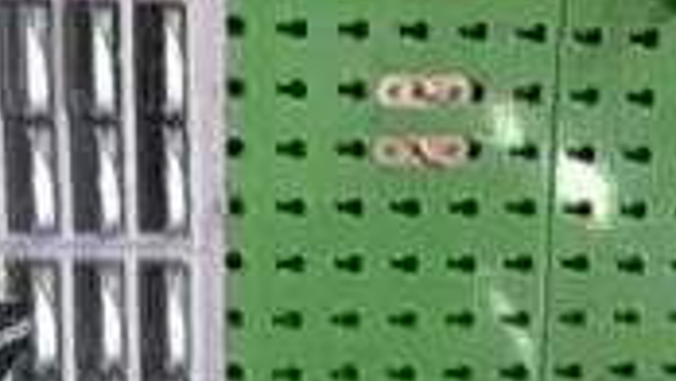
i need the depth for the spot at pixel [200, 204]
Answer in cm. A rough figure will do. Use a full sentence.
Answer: The range from the camera to the spot at pixel [200, 204] is 58 centimeters.
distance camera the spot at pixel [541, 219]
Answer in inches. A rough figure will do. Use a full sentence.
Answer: The distance between the lens and the spot at pixel [541, 219] is 29 inches.
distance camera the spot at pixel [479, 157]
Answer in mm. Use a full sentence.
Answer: The spot at pixel [479, 157] lies at roughly 734 millimeters from the camera.
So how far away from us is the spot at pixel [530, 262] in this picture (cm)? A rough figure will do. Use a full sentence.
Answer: The spot at pixel [530, 262] sits 76 centimeters from the camera.
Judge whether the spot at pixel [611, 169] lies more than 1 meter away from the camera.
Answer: No.
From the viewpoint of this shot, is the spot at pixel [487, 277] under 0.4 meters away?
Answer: No.
